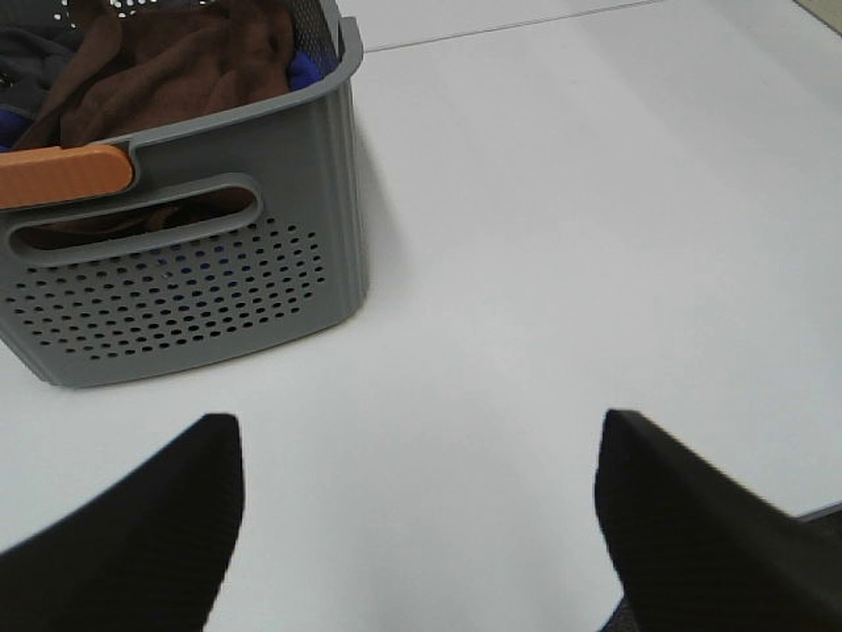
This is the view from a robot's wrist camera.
Input: How far in front of the tool tip does the grey perforated basket at 198,302 sit along the gripper's pointing direction, ignoring sideways offset?
Output: Roughly 25.9 cm
Input: Distance the end effector must still advance to draw even with the dark brown towel at 171,71?
Output: Roughly 41.0 cm
Input: Is the orange handle grip at 65,174 to the gripper's left or to its right?
Output: Left
Input: Tell me whether the hand should shift up or down, as the wrist camera sees it, to point at the dark brown towel at 171,71.
Output: Up
Input: What side-to-side motion aligns the claw with the dark brown towel at 171,71?
Output: Left 17.7 cm
